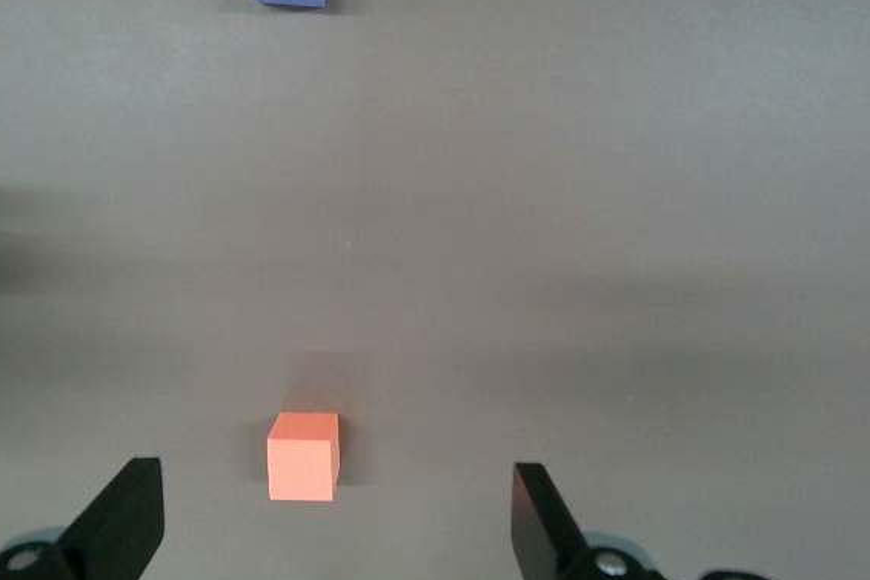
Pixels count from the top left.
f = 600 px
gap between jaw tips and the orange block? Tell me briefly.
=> The orange block is 41.4 cm away.
